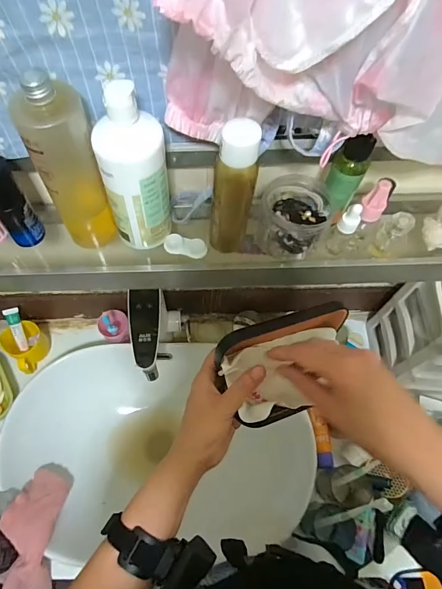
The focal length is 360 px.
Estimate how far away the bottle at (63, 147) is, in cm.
39.3
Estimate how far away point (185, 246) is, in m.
0.452
